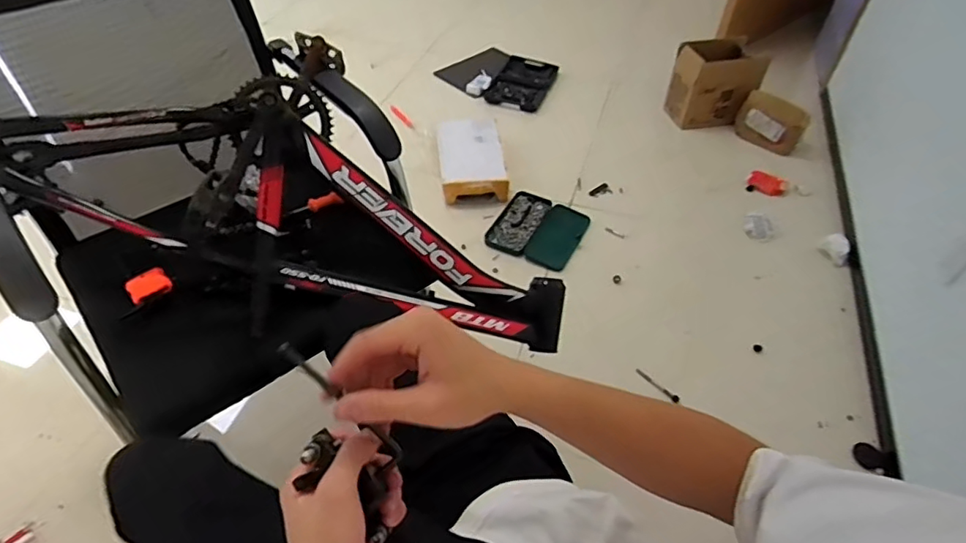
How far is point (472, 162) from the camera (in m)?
1.784
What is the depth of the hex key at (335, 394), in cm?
37.9
